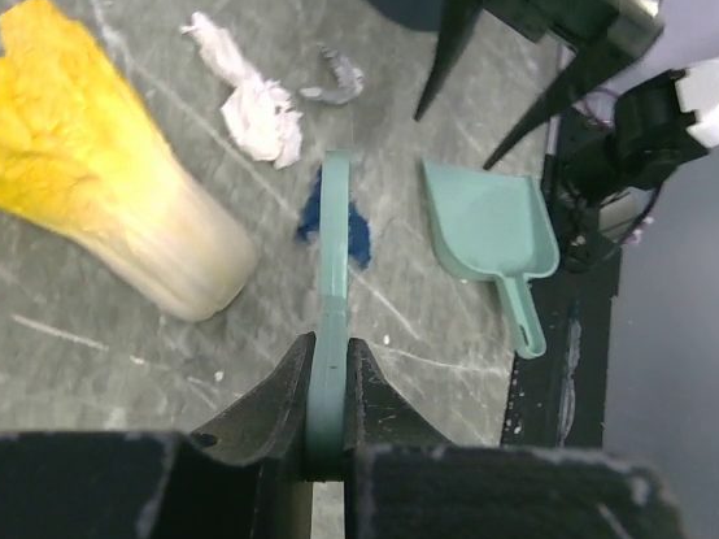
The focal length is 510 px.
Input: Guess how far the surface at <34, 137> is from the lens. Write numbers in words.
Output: twenty-seven centimetres
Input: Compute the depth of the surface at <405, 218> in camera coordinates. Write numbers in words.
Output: forty-eight centimetres
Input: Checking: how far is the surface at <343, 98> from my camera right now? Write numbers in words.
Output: forty-eight centimetres
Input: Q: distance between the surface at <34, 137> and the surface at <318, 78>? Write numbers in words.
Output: twenty-eight centimetres
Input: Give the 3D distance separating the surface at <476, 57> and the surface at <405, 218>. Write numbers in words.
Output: twenty-four centimetres
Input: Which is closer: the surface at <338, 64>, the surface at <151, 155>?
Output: the surface at <151, 155>
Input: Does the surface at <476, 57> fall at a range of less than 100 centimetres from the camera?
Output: yes
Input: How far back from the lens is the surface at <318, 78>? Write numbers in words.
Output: forty-eight centimetres
